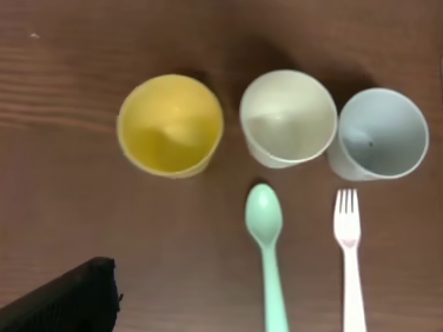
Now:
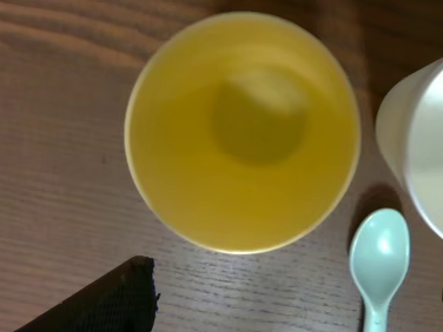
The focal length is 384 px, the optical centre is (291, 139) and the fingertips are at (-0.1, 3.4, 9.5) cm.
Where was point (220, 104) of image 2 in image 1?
[159, 142]
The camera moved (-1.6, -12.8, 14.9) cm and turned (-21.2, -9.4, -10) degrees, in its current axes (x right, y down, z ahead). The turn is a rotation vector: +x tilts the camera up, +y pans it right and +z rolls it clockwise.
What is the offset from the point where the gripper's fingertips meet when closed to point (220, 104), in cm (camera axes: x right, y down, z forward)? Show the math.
In image 1: (159, 142)
Lens distortion: small
Without the rotation = (159, 142) rotated by (21.2, 9.4, 10) degrees = (234, -22)
Parallax in y = -22 - 104 = -126 px
Pixels from centre = -22 - 139 = -161 px
Depth = (focal length × move down - pixels from centre × move ahead) / parallax = (384 × (-12.8) - (-161) × 14.9) / (-126) = (-4915.2 - (-2398.9)) / (-126) = -2516.3 / (-126) = 20.0 cm
Right of the camera = (x - centre x) × depth / focal length = (220 - 291) × 20.0 / 384 = -3.7 cm
Down from the camera = (y - centre y) × depth / focal length = (104 - 139) × 20.0 / 384 = -1.8 cm
From the fingertips = (right, down, depth) - fingertips = (-3.7, -1.8, 20.0) - (-0.1, 3.4, 9.5) = (-3.6, -5.2, 10.5) cm
Between the fingers? no
